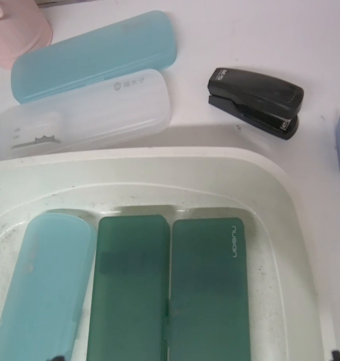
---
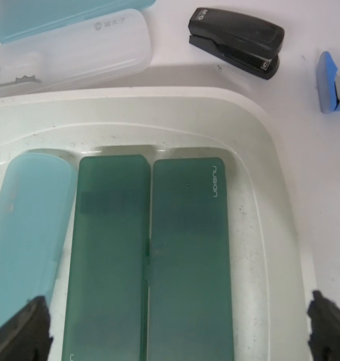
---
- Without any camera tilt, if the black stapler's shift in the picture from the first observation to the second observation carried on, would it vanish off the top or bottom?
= top
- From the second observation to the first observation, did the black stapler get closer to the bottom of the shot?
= yes
